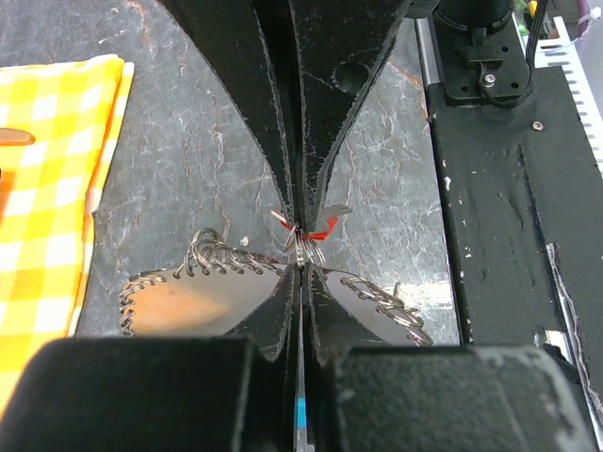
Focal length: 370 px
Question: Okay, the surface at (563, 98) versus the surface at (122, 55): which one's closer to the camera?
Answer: The surface at (563, 98)

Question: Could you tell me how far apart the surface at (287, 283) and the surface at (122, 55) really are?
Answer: 36.7 centimeters

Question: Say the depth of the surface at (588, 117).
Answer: 29.1 centimeters

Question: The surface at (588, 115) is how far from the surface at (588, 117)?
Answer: 0.2 centimeters

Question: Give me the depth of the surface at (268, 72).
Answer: 8.3 centimeters

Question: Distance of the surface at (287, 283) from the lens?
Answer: 12.2 centimeters

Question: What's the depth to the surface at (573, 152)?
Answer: 28.0 centimeters

